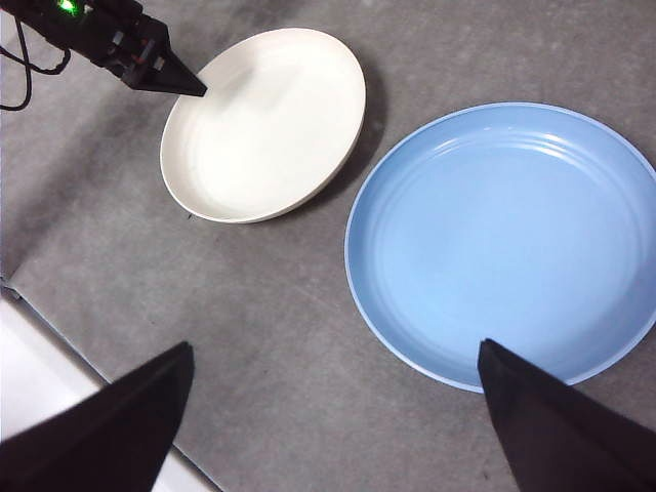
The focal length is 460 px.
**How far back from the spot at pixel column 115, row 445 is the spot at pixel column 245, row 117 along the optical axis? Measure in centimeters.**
36.0

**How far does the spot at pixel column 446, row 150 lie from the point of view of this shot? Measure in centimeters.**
34.9

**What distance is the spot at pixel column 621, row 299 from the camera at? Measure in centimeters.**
27.3

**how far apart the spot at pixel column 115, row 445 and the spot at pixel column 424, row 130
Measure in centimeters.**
30.3

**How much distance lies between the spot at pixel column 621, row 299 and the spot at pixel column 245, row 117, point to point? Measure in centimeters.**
34.6

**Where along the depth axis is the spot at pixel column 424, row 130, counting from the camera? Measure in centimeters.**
34.3

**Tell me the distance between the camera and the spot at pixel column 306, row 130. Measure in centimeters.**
41.1

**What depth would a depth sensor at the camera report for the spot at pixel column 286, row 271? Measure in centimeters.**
37.0

